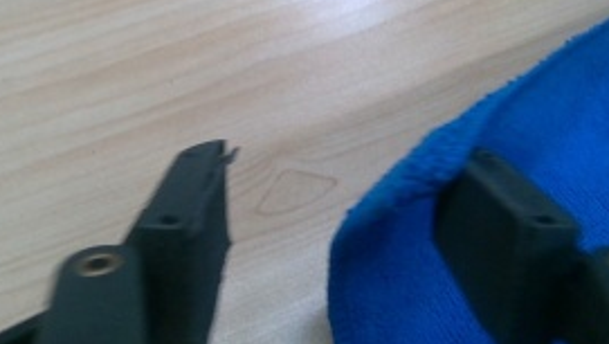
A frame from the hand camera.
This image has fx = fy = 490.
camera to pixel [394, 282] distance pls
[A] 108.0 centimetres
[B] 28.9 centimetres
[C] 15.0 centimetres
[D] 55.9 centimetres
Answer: [C]
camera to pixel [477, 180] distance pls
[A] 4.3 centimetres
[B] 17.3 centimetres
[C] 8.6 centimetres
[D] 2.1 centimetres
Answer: [C]
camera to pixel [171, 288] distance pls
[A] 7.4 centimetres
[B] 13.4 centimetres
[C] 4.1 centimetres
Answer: [A]
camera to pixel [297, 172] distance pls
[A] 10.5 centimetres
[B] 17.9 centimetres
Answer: [B]
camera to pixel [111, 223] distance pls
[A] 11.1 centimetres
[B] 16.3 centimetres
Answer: [B]
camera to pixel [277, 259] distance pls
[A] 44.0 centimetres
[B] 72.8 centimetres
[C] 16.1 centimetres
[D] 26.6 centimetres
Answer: [C]
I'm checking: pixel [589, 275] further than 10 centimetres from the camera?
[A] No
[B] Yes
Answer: [A]
